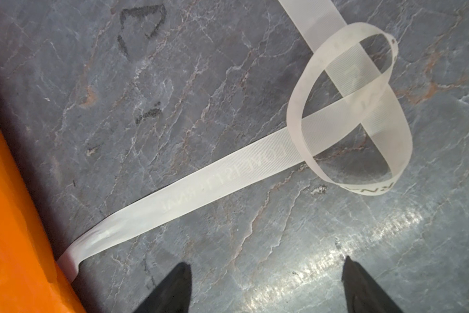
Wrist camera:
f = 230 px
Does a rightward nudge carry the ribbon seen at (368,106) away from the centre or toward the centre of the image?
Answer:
away from the centre
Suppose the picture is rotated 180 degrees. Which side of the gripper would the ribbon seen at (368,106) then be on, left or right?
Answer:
left
